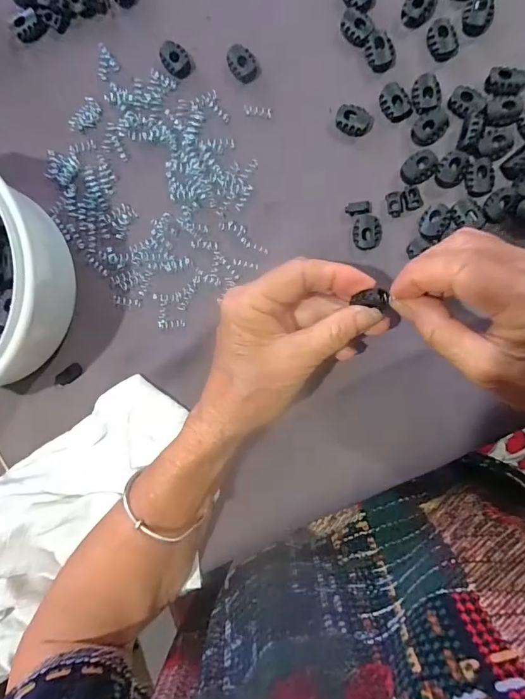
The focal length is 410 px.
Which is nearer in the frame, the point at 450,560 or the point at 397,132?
the point at 450,560

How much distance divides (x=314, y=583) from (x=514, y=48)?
36.2cm

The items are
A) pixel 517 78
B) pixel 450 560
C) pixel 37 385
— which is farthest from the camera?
pixel 37 385

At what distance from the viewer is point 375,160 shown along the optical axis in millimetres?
276

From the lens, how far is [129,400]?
0.963ft

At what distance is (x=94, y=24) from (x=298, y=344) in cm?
27.3

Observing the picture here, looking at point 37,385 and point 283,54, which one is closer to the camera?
point 283,54

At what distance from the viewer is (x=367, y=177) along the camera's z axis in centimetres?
27.6

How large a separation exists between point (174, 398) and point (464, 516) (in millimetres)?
205

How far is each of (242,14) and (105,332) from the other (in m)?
0.24

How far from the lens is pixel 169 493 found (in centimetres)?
24.6

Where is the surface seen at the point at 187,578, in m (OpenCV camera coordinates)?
(-0.053, 0.161, 0.290)

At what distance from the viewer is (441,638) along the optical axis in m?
0.19

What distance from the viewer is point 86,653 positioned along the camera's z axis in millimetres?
242

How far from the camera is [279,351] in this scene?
0.23 meters

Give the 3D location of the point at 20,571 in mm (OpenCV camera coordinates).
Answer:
(-169, 155, 287)

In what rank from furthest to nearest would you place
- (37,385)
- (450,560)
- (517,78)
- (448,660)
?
1. (37,385)
2. (517,78)
3. (450,560)
4. (448,660)

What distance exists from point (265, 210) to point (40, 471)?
9.76 inches

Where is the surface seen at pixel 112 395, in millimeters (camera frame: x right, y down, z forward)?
(-107, 33, 293)

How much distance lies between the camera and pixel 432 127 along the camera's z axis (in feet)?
0.86

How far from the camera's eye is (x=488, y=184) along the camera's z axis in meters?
0.26

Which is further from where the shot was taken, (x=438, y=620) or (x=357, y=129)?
(x=357, y=129)

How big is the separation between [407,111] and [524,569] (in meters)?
0.28
